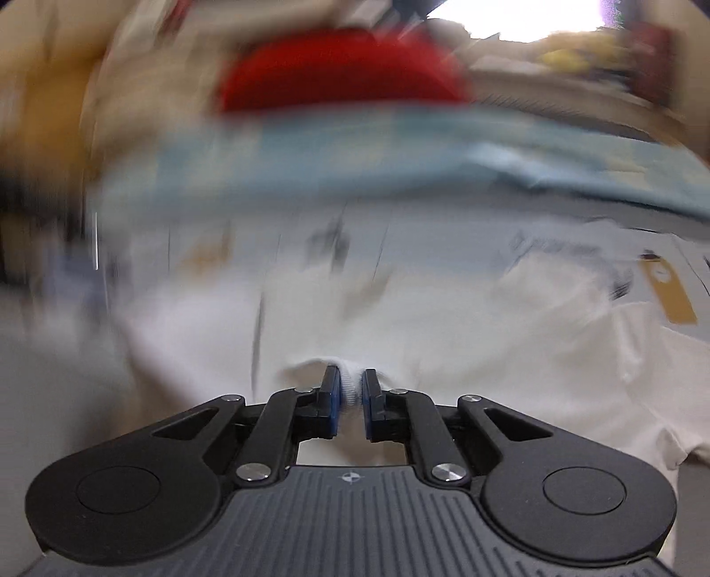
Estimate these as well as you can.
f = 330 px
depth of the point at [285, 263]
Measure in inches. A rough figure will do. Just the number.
16

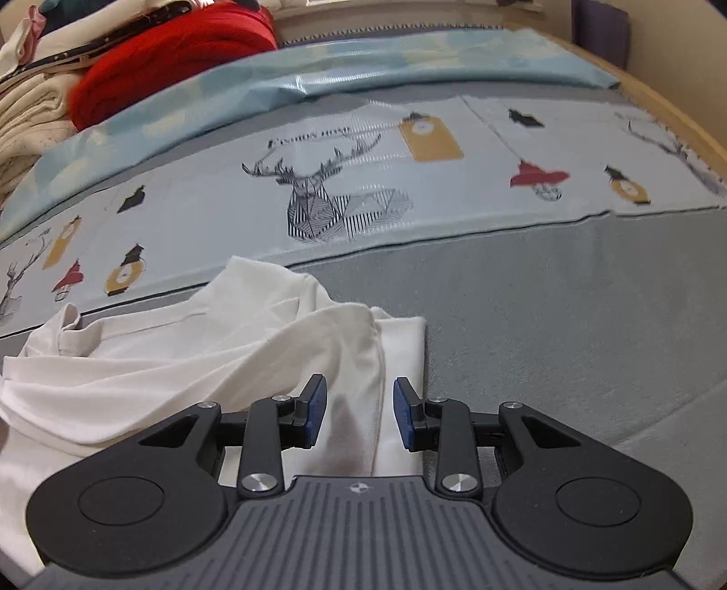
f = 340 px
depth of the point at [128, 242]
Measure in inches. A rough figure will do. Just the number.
15

